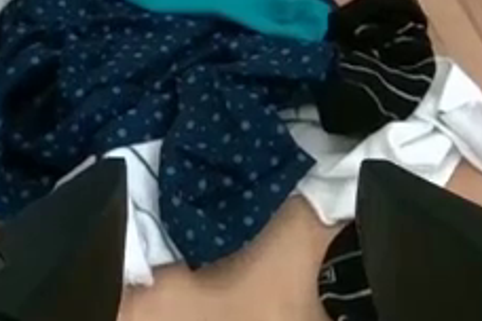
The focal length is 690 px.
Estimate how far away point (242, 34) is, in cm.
54.6
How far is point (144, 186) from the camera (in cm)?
42.5
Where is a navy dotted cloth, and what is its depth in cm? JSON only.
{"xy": [108, 74], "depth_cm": 50.2}
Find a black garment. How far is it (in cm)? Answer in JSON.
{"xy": [381, 74], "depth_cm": 44.3}
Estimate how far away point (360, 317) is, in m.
0.326
